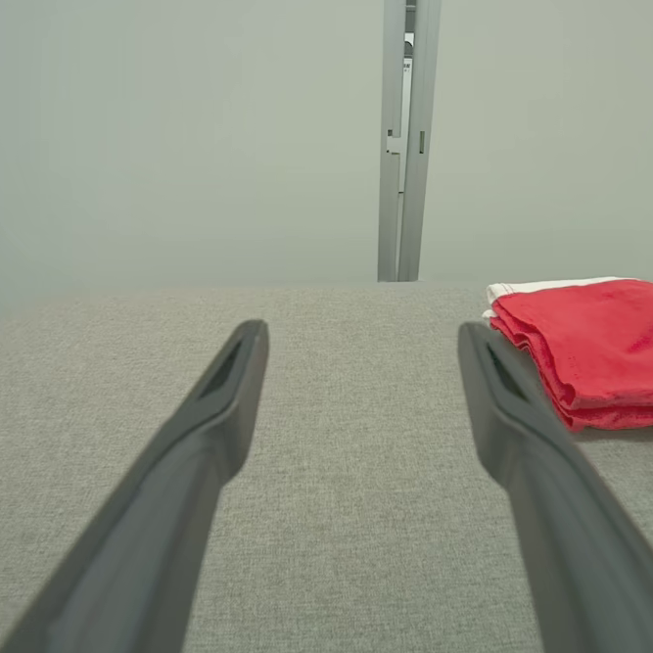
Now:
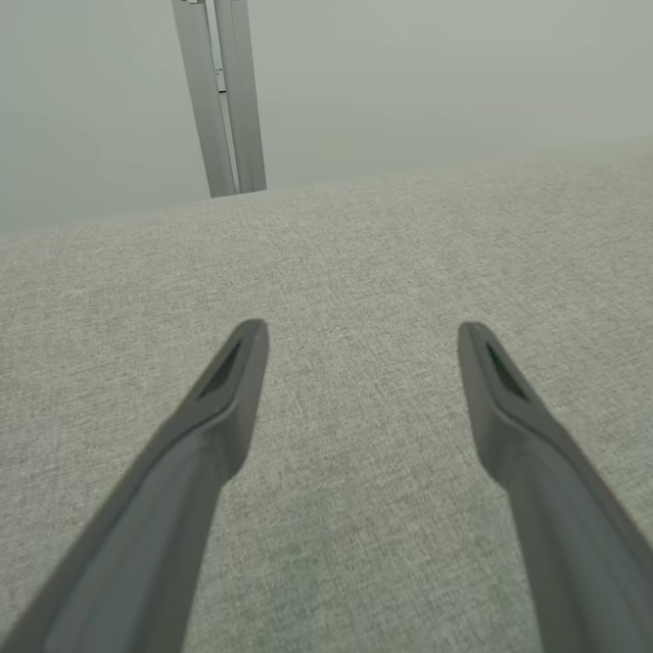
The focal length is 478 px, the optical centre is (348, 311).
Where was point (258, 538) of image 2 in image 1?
[424, 423]
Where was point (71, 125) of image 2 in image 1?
[299, 221]
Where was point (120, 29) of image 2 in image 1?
[344, 166]
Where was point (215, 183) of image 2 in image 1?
[382, 270]
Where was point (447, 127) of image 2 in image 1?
[570, 250]
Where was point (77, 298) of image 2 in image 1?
[333, 323]
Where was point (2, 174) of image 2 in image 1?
[248, 246]
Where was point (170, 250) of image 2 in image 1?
[376, 307]
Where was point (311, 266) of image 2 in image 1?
[455, 327]
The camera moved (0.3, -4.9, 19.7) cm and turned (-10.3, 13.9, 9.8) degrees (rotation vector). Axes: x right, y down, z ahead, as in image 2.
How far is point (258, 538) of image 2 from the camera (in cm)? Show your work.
Same point in image 1: (424, 423)
Lens distortion: small
Corrected for the turn = (424, 423) rotated by (10.3, -13.9, -9.8) degrees = (317, 330)
Shift in y = 330 - 538 = -208 px
Pixels from centre = 330 - 311 = 19 px
Depth = (focal length * move down - pixels from centre * move ahead) / shift = (478 * (-4.9) - 19 * 19.7) / (-208) = (-2342.2 - 374.3) / (-208) = -2716.5 / (-208) = 13.1 cm
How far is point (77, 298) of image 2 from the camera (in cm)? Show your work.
Same point in image 1: (333, 323)
Lens distortion: small
Corrected for the turn = (333, 323) rotated by (10.3, -13.9, -9.8) degrees = (208, 248)
Shift in x = 208 - 77 = 131 px
Pixels from centre = 208 - 348 = -140 px
Depth = (focal length * move right - pixels from centre * move ahead) / shift = (478 * 0.3 - (-140) * 19.7) / 131 = (143.4 - (-2758)) / 131 = 2901.4 / 131 = 22.1 cm
